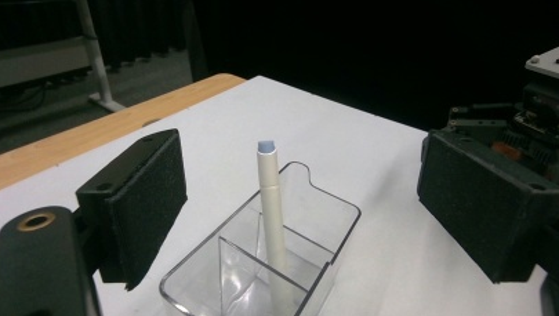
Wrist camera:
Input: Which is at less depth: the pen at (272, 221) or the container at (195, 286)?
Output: The container, I think.
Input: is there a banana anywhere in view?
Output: No, no banana.
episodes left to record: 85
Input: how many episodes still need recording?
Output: There are 85 episodes left to record.
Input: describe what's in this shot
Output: A white pen-like stick with a bluish tip stands in a clear divided plastic tray on a white-topped table, with black gripper fingers on either side.
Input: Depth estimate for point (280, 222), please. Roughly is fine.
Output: I'd estimate 20cm.
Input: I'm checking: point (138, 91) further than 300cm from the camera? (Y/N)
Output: N.
